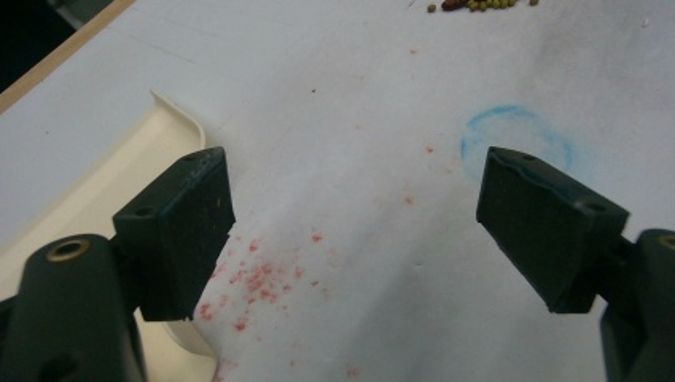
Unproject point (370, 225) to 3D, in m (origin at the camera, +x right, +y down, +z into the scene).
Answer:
(0.015, 0.015, 0.158)

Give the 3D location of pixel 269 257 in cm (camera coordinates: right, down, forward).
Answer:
(-3.2, 3.1, 16.4)

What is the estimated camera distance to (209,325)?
0.509 feet

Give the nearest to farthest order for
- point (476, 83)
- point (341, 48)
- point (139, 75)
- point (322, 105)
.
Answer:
point (476, 83)
point (322, 105)
point (341, 48)
point (139, 75)

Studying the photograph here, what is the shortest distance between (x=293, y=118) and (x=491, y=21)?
0.419 feet

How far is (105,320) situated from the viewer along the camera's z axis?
0.054m

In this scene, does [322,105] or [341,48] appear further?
[341,48]

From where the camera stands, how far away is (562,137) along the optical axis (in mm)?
153

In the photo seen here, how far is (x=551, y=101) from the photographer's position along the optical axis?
16.3cm

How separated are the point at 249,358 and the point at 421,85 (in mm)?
160

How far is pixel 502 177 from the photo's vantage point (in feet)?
0.305

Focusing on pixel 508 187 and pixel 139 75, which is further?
pixel 139 75

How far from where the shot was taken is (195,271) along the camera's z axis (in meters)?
0.085

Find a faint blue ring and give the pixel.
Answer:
[516, 144]

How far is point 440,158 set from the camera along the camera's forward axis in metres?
0.165

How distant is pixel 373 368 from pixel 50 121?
1.043ft

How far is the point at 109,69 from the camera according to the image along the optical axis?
0.298 metres

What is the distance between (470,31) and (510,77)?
0.043 metres
